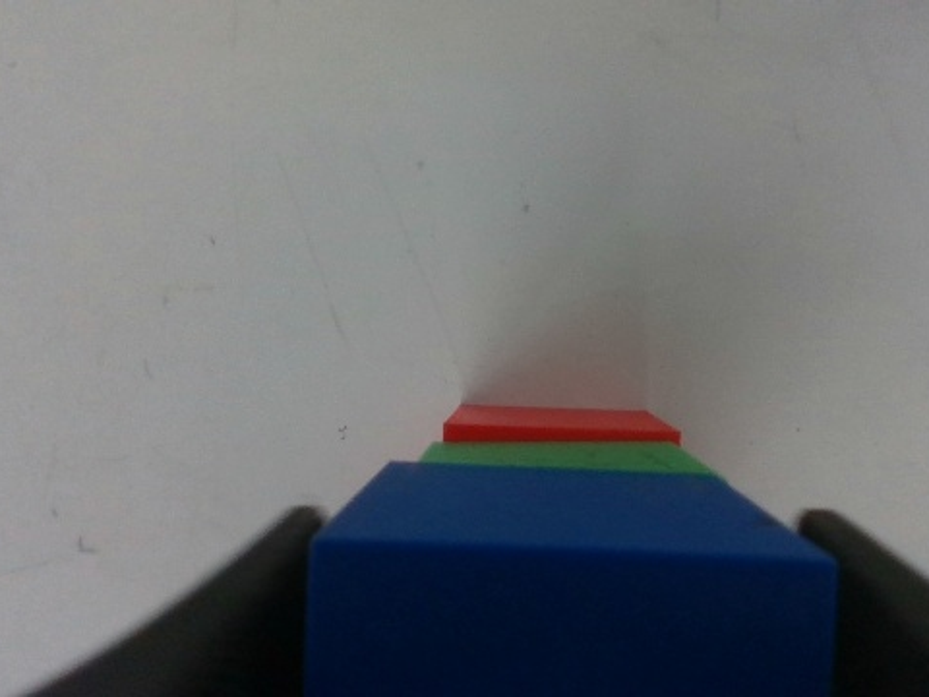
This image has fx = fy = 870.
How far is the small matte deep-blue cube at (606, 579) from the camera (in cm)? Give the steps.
True size ≈ 5.7 cm
Edge pixels: (310, 579), (835, 579)
Apparent size = 835 - 310 = 525 px
Depth = focal length × true size / apparent size = 870 × 5.7 / 525 = 9.4 cm
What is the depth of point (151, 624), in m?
0.087
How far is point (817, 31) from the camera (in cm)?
23.4
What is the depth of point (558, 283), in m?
0.229
